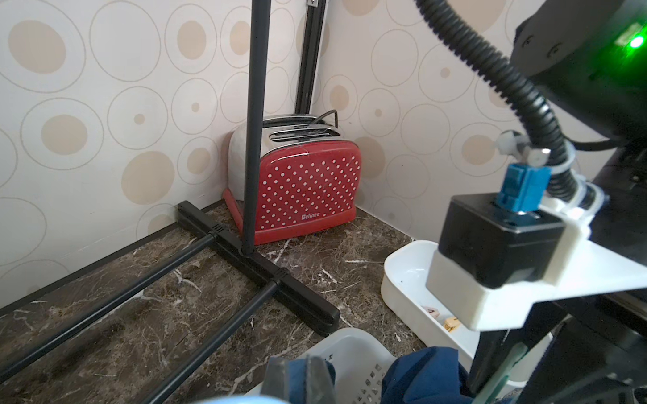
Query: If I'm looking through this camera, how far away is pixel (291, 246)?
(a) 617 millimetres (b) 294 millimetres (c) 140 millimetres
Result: (a)
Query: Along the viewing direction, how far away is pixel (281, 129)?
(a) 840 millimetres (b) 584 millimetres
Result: (b)
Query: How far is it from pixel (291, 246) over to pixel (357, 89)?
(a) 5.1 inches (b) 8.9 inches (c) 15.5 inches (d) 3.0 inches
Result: (c)
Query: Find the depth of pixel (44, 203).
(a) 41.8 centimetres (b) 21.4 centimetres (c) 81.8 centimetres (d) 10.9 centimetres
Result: (a)
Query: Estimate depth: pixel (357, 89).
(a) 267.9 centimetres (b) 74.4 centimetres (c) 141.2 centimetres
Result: (b)
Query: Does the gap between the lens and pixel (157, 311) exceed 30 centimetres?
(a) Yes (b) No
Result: (a)
